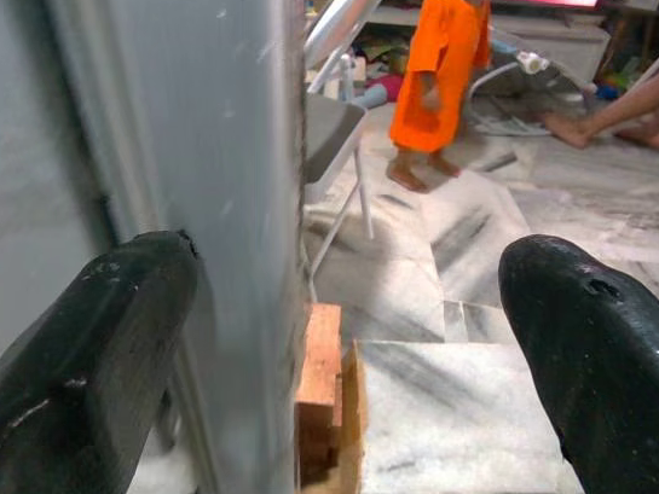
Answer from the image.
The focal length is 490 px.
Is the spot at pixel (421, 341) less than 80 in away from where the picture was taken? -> yes
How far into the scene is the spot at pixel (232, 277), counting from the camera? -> 4.6 in
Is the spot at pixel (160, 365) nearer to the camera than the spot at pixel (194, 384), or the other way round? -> the spot at pixel (160, 365)
